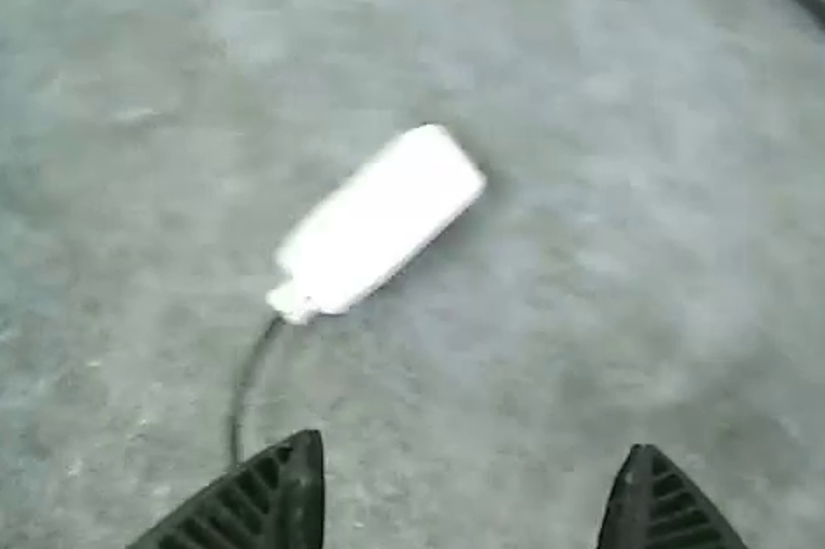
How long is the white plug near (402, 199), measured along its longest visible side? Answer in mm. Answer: 64
